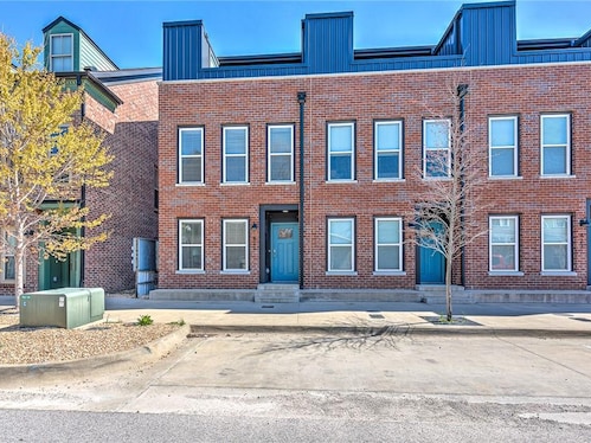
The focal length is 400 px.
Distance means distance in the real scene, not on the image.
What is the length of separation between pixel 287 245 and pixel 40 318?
811 cm

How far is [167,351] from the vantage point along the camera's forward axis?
7162 mm

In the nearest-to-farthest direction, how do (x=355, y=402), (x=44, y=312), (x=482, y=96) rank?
(x=355, y=402), (x=44, y=312), (x=482, y=96)

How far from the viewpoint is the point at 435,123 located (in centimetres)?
1317

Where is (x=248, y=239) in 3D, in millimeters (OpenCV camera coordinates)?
(-1630, 621, 13647)

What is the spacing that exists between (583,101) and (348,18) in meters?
7.91

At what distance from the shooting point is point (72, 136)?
9396mm

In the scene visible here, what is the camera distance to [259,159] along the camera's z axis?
44.8 feet

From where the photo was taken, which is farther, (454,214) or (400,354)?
(454,214)

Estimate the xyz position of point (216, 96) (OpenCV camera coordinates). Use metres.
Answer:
(-2.74, -4.30, 13.68)

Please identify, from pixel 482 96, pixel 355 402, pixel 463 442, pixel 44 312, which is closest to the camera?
pixel 463 442

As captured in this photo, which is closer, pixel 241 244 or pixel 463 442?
pixel 463 442

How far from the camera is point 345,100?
13587 mm

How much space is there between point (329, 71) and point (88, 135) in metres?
8.00

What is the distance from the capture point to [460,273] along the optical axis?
44.3 feet

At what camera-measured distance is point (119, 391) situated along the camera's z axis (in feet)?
17.3

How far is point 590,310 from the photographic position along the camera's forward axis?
37.5 feet

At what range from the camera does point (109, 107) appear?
49.5ft

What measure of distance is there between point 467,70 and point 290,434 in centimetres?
1295

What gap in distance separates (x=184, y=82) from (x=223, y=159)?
2.99 m

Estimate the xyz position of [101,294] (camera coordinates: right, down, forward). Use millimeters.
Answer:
(-4579, 1712, 9225)

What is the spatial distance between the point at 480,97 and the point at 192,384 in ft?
40.9

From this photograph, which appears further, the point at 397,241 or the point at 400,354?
the point at 397,241
